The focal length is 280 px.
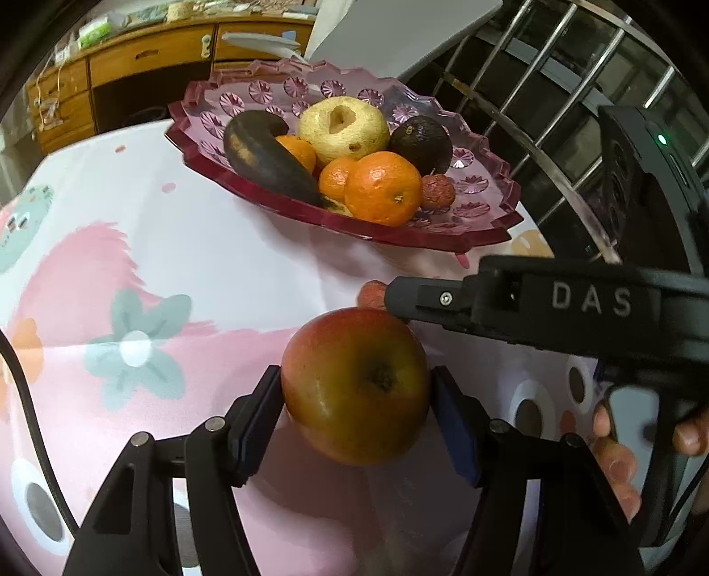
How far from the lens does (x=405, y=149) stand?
0.18 metres

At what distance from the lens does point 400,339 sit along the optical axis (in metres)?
0.10

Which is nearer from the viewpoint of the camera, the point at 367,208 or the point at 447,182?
the point at 367,208

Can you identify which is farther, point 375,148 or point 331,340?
point 375,148

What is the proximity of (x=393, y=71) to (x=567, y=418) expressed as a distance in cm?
52.5

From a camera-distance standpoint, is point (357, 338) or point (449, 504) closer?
point (357, 338)

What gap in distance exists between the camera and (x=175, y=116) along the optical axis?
11.8 centimetres

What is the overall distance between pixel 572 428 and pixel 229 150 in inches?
13.71

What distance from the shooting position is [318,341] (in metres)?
0.09

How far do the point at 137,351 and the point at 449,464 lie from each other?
19.0 centimetres

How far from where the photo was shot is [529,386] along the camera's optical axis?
17.9 centimetres

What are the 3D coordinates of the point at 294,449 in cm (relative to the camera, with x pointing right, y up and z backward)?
(-3.0, -7.9, -11.7)

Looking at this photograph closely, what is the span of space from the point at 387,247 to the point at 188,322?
14.4cm

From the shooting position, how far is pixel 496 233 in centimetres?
13.7

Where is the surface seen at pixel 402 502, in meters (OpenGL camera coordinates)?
(0.026, -0.116, -0.115)

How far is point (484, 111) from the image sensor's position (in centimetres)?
47.3

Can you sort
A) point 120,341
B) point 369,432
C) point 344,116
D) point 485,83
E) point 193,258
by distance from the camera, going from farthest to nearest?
point 485,83
point 344,116
point 193,258
point 120,341
point 369,432

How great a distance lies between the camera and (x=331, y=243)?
18.8cm

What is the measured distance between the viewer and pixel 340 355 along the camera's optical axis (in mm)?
89

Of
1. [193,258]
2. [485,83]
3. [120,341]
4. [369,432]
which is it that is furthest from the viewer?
[485,83]

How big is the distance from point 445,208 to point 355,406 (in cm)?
16.4

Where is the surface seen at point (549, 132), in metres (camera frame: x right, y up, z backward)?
(0.361, 0.297, -0.355)

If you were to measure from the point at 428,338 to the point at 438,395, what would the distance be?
0.258 feet
